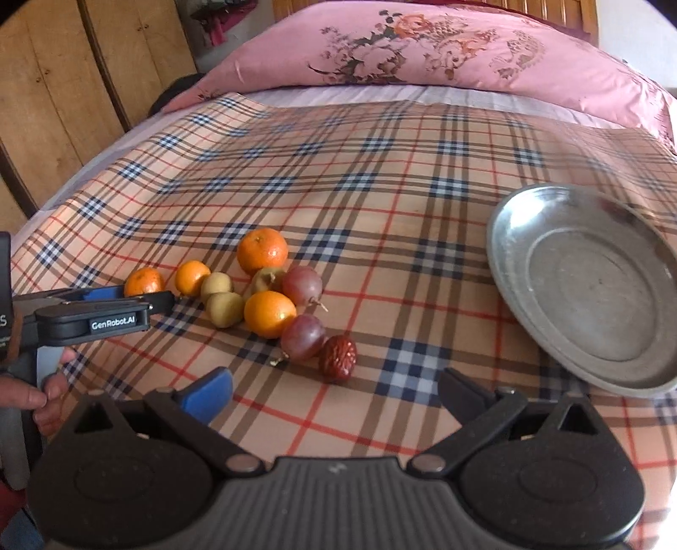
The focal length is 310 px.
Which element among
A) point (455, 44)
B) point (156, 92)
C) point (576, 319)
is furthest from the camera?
point (156, 92)

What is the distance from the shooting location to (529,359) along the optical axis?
0.561 ft

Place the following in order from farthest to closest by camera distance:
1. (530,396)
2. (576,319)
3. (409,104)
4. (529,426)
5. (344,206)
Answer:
(409,104) → (344,206) → (576,319) → (530,396) → (529,426)

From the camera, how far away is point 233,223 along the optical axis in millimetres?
320

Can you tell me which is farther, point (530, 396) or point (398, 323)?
point (398, 323)

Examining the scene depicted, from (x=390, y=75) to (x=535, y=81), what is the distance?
35.1 centimetres

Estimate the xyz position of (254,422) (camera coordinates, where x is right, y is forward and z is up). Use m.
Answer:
(-0.048, 0.170, -0.073)

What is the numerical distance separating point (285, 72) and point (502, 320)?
801 mm

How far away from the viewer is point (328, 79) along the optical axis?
0.657 metres

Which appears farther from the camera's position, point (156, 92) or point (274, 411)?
point (156, 92)

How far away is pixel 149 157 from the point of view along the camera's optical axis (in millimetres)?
445

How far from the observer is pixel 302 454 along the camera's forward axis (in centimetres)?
15.2

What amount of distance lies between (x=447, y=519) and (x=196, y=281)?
0.828 feet

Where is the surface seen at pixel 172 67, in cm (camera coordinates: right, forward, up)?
(-116.0, 155.3, 161.3)

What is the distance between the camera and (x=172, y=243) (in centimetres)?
32.3

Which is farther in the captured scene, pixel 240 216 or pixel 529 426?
pixel 240 216

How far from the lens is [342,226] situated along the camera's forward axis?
11.06 inches

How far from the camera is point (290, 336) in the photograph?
18.9 cm

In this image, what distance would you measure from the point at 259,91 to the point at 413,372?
895 millimetres

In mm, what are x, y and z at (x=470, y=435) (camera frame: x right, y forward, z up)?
(31, 64, -32)

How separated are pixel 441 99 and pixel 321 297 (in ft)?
1.783

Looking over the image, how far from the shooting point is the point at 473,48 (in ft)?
1.679

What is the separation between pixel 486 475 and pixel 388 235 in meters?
0.232
